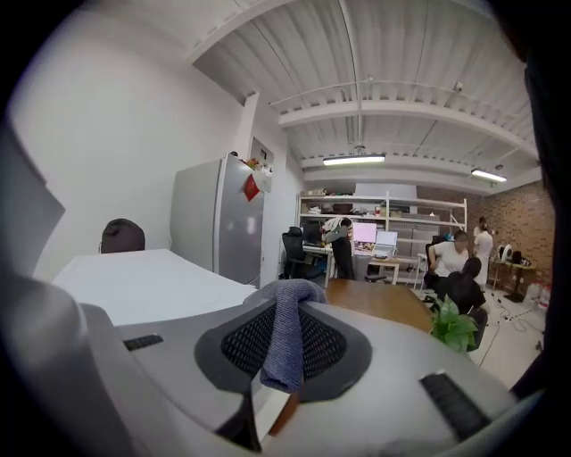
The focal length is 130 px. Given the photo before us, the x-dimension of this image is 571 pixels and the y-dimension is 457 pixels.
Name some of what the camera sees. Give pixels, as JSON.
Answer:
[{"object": "soft blue-grey knit cloth", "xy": [287, 335]}]

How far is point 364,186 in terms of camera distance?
135.95 inches

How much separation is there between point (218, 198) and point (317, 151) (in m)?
2.964

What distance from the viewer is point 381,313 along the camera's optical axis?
506mm

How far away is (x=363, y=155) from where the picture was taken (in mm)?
2073

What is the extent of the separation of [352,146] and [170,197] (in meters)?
3.241

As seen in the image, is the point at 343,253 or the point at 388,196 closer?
the point at 343,253

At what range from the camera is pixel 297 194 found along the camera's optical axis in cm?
325.4

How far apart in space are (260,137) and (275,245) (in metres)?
1.563

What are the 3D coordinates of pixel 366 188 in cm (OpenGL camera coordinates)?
(228.6, 118.5, -344.7)

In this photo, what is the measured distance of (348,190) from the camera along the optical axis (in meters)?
3.858

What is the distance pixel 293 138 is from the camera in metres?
2.459

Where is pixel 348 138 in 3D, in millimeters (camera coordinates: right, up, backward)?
(1217, 1800, -2216)

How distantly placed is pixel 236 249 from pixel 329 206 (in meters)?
3.655

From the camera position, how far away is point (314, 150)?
2824 mm

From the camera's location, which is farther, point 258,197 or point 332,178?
point 332,178

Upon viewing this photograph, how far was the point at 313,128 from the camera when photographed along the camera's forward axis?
207.2 cm

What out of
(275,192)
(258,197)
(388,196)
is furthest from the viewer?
(388,196)
